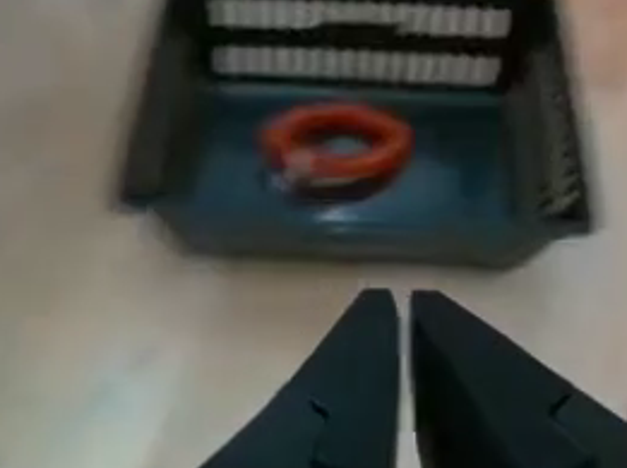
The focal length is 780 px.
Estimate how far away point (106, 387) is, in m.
0.26
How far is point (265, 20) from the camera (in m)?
0.31
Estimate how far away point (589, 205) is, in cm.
24.5
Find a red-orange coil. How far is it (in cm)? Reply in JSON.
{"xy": [332, 140], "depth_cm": 32.3}
